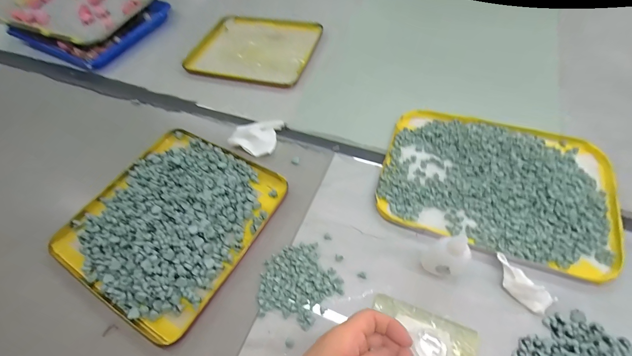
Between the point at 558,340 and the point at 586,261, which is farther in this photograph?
the point at 586,261

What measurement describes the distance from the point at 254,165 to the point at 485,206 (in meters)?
0.32

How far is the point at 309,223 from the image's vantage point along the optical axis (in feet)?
1.27

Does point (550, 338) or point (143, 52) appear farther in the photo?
point (143, 52)

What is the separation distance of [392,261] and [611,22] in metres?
0.66

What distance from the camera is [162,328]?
13.11 inches

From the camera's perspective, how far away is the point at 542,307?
0.989 ft

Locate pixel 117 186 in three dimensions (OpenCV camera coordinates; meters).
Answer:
(-0.292, 0.013, 0.434)

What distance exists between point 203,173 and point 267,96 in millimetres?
204

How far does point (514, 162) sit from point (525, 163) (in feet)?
0.05

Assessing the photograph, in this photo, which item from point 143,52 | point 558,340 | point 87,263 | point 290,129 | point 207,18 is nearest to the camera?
point 558,340

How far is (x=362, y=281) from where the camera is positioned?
0.34 m

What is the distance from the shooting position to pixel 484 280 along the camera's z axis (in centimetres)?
32.2

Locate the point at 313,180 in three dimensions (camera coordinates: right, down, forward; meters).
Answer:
(-0.003, 0.003, 0.423)

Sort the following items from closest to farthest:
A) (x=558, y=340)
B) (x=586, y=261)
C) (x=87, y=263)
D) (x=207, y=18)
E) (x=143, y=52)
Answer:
(x=558, y=340) < (x=586, y=261) < (x=87, y=263) < (x=143, y=52) < (x=207, y=18)

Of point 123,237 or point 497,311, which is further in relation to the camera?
point 123,237

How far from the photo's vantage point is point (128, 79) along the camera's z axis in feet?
2.28

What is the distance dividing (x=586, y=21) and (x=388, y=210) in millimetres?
585

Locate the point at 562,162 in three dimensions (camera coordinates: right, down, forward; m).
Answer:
(0.325, -0.020, 0.386)

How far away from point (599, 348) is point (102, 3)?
1.08m

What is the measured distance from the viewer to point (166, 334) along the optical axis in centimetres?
33.0

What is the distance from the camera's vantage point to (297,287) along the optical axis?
0.34 meters

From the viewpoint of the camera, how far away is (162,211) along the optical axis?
1.283ft
